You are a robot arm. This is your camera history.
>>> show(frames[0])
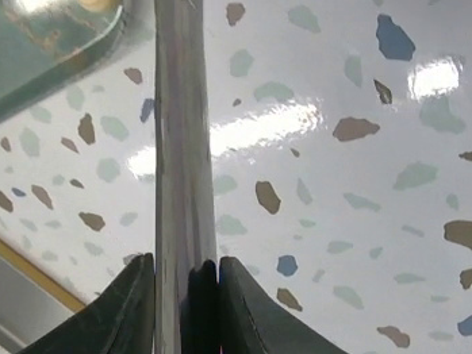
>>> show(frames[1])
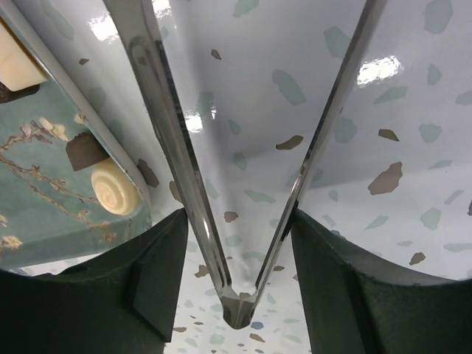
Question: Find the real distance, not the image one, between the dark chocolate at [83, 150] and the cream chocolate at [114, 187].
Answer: 2.8 cm.

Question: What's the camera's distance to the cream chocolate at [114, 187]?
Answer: 16.0 cm.

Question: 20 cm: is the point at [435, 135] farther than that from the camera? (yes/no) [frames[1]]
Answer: No.

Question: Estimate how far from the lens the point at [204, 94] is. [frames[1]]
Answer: 13.5 cm.

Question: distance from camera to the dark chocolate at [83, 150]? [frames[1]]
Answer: 14.0 cm.

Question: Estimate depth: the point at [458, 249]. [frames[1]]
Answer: 16.8 cm.

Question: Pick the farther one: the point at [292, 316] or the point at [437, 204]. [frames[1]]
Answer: The point at [292, 316].

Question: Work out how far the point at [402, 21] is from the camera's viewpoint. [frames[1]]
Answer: 10.4 cm.

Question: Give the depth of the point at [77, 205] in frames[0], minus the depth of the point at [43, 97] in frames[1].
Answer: 20.1 cm.

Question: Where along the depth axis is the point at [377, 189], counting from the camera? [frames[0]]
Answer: 26.3 cm.

